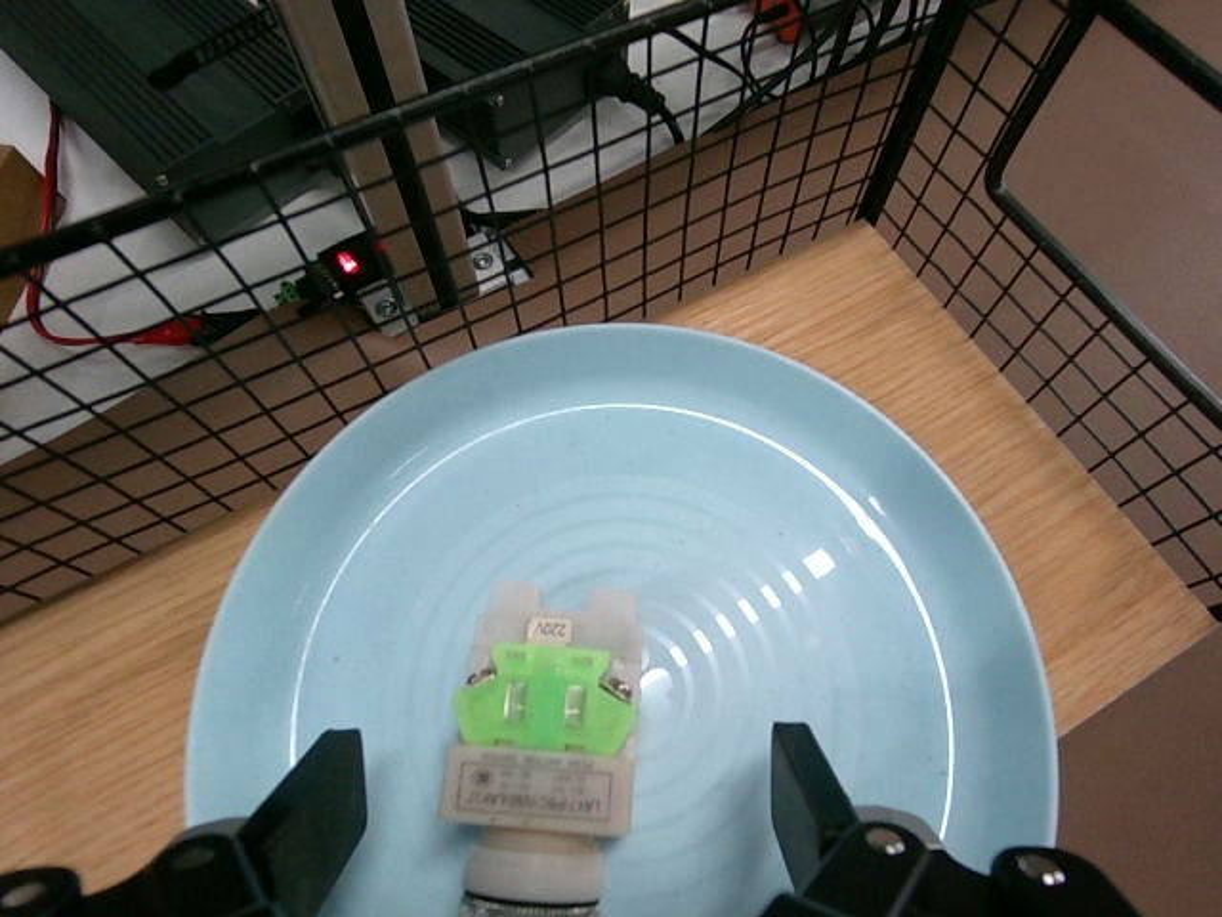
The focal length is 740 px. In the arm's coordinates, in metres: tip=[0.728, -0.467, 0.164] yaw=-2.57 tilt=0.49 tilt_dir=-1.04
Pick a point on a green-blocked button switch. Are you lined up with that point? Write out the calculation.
Green-blocked button switch: pixel (539, 738)
Spot straight below the gripper: (570, 746)
Error right in the picture ≈ -0.005 m
Error up in the picture ≈ 0.001 m
Picture right, in the arm's axes = (cos(yaw), sin(yaw)) = (cos(-2.57), sin(-2.57)) = (-0.841, -0.541)
Picture up, in the arm's axes = (-sin(yaw), cos(yaw)) = (0.541, -0.841)
Move = error right × picture right + error up × picture up = -0.005 × (-0.841, -0.541) + 0.001 × (0.541, -0.841) = (0.005, 0.002) m
Target = tip + move = (0.728, -0.467) + (0.005, 0.002) = (0.733, -0.465) m
Length of the move = √(0.005² + 0.002²) = 0.005 m
Lined up (within 0.02 m)? 0.005 < 0.02, so yes
